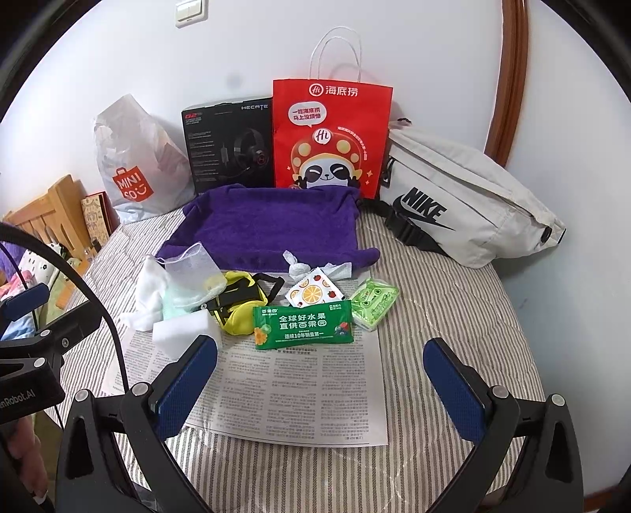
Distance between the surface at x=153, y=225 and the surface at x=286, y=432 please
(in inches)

20.8 in.

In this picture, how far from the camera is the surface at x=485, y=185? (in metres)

0.311 m.

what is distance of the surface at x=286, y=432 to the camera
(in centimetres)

21.1 cm.

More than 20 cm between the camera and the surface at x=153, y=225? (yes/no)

Yes.

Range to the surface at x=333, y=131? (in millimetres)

426 mm.

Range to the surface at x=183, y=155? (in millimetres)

487 mm.

